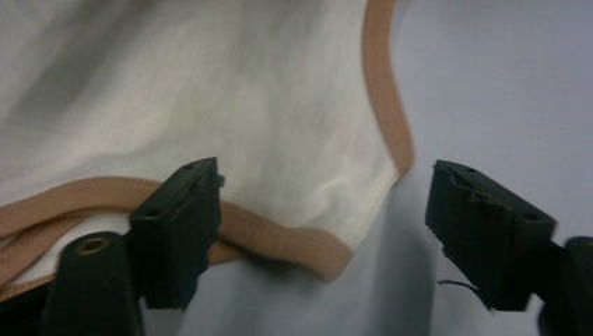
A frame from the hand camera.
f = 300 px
Would the spot at (218, 294) be farther from the viewpoint than the spot at (133, 167)? Return a boolean.
False

Would the spot at (402, 273) be farther from the viewpoint than the spot at (578, 80)? Return a boolean.
False

Distance of the spot at (379, 156) from the lens? Roughly is fine. Tell me briefly.
That's 5 in.

Depth reading at the spot at (262, 128)? Roughly is fine. Tell me briefly.
Close to 5 in.

Depth reading at the spot at (248, 203)? Roughly is fine. Tell me briefly.
4 in, roughly.

Work out how far the spot at (262, 128) is from the spot at (578, 80). Roughly is fine. Tell me briefly.
About 5 in, straight-line.

